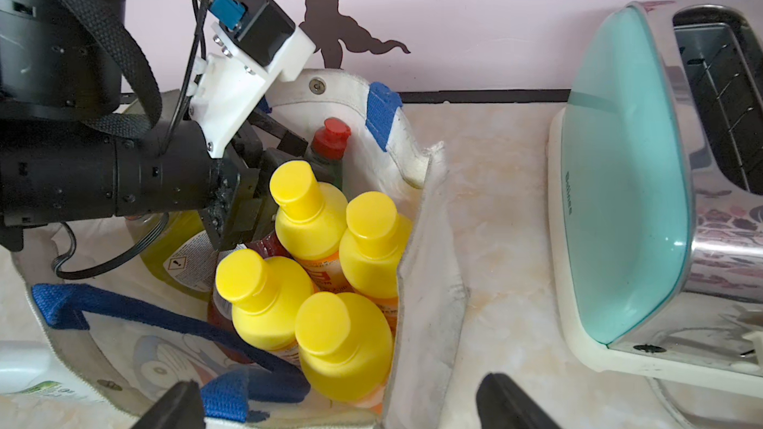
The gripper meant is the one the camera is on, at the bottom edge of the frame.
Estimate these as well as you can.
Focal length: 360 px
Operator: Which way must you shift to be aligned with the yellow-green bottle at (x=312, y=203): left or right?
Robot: For the yellow-green bottle at (x=312, y=203), it's left.
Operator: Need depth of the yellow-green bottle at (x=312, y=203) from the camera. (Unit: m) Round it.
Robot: Its depth is about 0.23 meters.
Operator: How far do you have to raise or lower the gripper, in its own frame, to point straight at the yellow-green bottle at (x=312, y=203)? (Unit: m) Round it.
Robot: You'd move 0.02 meters down.
